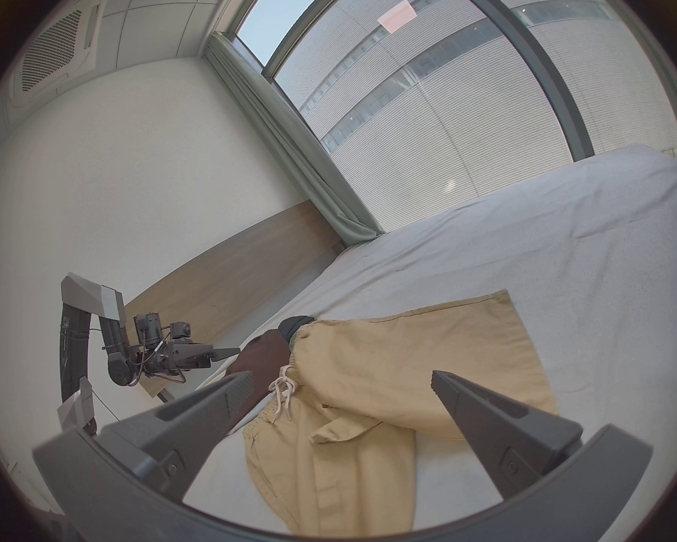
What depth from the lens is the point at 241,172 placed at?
3.638 ft

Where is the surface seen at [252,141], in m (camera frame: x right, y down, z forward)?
(-0.627, -0.950, 1.194)

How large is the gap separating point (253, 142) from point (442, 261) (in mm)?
1472

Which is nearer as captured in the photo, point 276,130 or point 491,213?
point 491,213

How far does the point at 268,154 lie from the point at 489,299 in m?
1.54

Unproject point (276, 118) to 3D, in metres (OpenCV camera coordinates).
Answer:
(-0.419, -1.034, 1.079)

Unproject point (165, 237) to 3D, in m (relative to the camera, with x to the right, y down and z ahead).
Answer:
(-0.872, -0.175, 0.770)

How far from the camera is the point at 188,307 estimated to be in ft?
2.45

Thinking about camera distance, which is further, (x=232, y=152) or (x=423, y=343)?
(x=232, y=152)

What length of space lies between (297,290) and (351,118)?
113.1 centimetres

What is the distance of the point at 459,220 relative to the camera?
26.32 inches

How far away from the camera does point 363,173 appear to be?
1.19 metres

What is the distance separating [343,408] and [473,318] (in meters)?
0.23

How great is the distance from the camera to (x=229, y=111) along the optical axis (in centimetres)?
109.7

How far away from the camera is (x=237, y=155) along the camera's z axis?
3.624 ft

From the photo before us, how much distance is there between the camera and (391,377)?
0.23m

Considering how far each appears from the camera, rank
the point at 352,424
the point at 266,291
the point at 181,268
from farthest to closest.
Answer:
the point at 266,291 > the point at 181,268 > the point at 352,424

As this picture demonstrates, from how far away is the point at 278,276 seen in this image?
3.523 ft

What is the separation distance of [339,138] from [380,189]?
1.475 ft

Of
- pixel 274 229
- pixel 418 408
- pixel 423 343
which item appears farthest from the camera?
pixel 274 229

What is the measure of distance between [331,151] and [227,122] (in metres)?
0.81

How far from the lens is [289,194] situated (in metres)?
1.31
